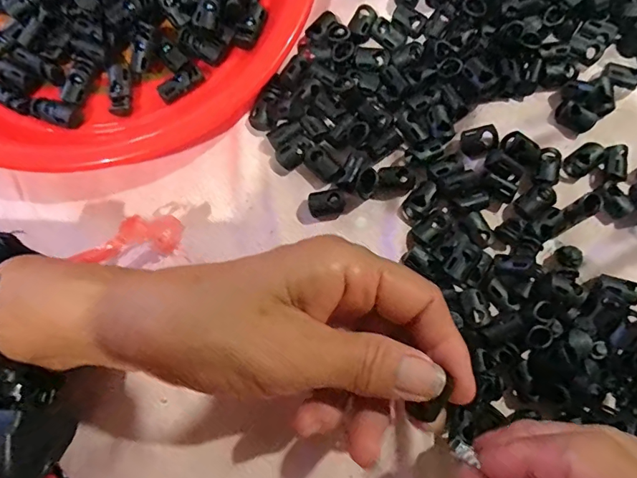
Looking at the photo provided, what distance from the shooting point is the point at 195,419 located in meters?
0.222

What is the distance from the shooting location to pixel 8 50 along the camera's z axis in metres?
0.266

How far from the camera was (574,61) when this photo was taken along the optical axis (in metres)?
0.251

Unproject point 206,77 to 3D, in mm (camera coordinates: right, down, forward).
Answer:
(-65, -95, 264)

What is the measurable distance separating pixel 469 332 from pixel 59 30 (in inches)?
11.19

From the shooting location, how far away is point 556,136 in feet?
0.813

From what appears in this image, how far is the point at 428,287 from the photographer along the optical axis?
182mm

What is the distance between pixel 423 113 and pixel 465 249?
0.082 meters

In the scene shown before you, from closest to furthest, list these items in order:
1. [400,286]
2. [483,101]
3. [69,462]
[400,286]
[69,462]
[483,101]

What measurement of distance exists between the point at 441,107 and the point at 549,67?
0.220 feet

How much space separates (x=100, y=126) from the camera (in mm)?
261

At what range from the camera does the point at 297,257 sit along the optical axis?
17.1 cm

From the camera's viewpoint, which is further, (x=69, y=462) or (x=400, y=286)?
(x=69, y=462)

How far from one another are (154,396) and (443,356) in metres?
0.144

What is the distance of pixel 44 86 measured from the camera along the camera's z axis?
260mm

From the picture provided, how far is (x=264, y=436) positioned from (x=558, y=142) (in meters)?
0.224

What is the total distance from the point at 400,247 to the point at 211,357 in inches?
4.83

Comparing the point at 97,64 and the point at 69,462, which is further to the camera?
the point at 97,64

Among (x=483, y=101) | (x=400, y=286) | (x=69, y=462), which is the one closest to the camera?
(x=400, y=286)

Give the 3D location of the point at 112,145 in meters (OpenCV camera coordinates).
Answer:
(-0.118, -0.053, 0.261)

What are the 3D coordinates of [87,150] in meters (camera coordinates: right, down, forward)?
(-0.131, -0.050, 0.260)

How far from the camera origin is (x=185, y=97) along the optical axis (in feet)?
0.857

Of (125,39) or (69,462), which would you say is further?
(125,39)
